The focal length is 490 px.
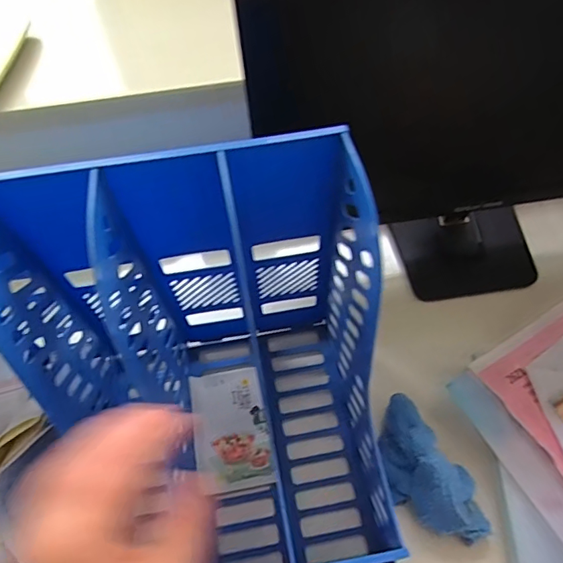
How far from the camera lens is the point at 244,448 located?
51.5cm

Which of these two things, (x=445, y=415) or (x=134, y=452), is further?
(x=445, y=415)

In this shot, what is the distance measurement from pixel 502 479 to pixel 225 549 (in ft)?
0.915

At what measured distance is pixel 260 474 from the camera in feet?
1.646

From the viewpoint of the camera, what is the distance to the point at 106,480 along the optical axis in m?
0.214

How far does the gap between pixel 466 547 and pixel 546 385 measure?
0.182m

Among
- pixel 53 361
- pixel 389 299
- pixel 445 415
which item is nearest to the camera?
pixel 53 361

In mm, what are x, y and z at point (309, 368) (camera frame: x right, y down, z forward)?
(33, 100, 560)

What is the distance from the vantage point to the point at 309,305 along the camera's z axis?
54.9 centimetres

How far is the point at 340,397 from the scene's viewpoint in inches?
21.33

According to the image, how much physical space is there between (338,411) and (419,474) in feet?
0.363

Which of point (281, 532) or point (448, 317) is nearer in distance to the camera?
point (281, 532)

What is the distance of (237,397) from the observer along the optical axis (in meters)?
0.541

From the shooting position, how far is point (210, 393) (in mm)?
544

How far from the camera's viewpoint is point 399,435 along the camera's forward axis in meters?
0.475

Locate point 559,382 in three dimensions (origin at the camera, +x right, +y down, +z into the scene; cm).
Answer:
(29.0, 10.5, 50.7)

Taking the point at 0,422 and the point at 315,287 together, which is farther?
the point at 315,287

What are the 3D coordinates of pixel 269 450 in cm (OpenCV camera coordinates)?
(-1.3, 17.8, 51.3)

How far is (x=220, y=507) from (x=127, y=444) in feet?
0.999

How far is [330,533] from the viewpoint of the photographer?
479mm

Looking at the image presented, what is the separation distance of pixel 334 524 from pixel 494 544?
0.156 m

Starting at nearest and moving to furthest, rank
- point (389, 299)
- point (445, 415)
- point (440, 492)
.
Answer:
point (440, 492) < point (445, 415) < point (389, 299)

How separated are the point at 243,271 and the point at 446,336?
0.296 meters
